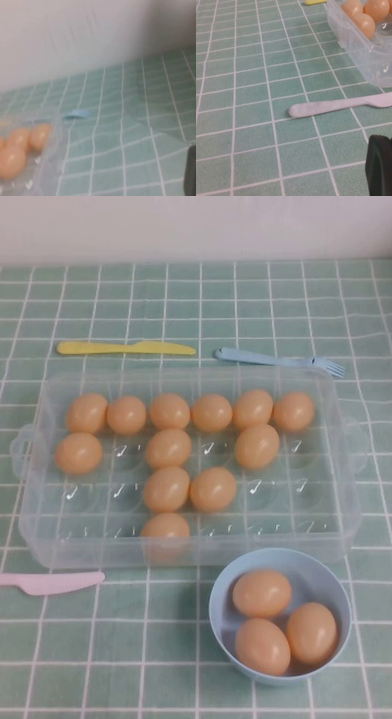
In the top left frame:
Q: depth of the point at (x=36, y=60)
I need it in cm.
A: 71.5 cm
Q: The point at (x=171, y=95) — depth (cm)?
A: 53.6 cm
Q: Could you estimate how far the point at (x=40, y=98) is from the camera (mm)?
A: 674 mm
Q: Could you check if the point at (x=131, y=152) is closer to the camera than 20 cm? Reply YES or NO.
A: NO
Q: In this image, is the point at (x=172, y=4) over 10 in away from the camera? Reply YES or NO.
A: YES
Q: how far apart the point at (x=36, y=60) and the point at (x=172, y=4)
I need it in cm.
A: 32.2 cm
